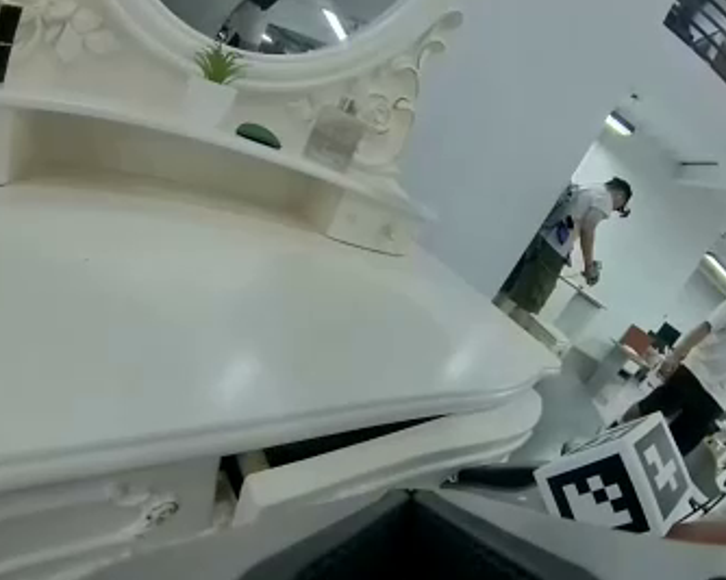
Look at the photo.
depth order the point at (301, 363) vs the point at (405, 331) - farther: the point at (405, 331)
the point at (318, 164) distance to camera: 0.445 metres
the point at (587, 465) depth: 0.150 metres
